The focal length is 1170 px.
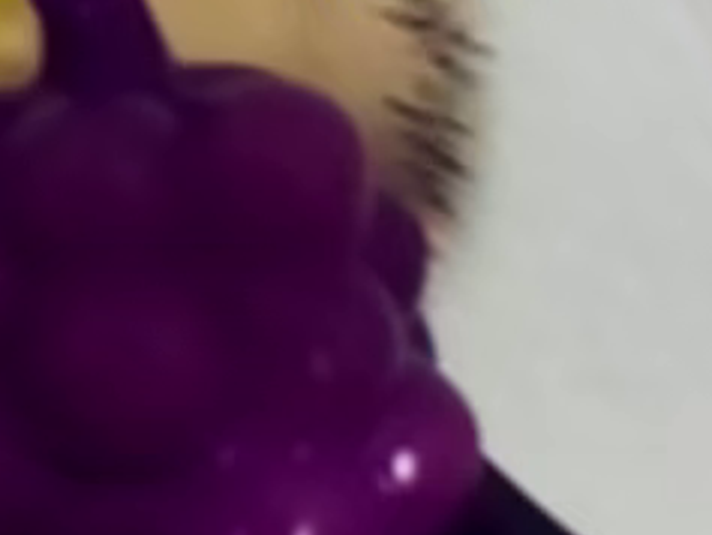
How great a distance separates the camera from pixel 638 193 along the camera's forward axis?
1.134 feet

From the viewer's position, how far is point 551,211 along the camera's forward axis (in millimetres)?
338

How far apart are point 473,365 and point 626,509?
6.6 cm

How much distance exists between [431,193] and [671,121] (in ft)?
0.29

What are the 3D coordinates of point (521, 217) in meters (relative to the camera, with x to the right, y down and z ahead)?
(0.048, -0.014, 0.335)

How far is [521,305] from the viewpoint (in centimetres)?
33.3

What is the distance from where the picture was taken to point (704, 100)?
1.164 feet

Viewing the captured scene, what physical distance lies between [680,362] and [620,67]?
0.09 m

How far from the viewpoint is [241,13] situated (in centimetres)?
31.8

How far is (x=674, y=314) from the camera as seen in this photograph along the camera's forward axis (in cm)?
34.5

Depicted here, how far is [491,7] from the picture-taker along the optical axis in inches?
13.37

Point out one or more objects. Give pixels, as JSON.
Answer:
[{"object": "grapes", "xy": [136, 389]}]

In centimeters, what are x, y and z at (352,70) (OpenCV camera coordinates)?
(-0.1, -5.4, 31.9)

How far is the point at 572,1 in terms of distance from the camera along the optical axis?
34.7cm
